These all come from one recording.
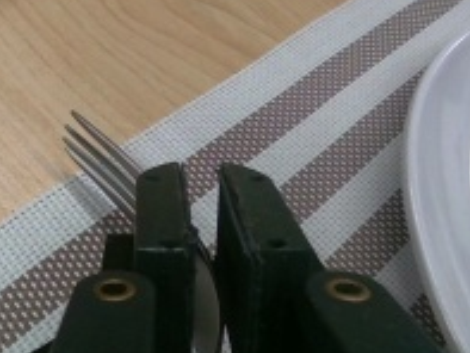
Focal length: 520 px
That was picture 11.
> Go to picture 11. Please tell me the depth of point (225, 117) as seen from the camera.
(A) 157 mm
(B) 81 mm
A
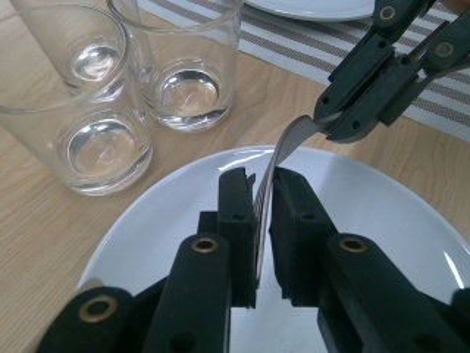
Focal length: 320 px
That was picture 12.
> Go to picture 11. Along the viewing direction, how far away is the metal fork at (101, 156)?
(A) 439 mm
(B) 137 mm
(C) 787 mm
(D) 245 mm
B
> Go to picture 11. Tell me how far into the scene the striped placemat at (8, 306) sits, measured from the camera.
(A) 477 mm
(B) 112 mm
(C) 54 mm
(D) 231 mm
B
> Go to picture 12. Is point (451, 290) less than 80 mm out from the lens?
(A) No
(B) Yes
A
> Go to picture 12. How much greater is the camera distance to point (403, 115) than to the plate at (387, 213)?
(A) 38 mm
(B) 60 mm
B
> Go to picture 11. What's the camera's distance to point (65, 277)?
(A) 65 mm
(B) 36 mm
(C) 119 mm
C
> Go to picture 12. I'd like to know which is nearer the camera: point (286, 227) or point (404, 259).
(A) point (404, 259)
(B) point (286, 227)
B
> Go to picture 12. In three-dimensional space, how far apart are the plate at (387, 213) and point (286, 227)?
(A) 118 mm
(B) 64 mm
A
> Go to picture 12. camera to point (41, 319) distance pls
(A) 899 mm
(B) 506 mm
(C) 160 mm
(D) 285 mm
C
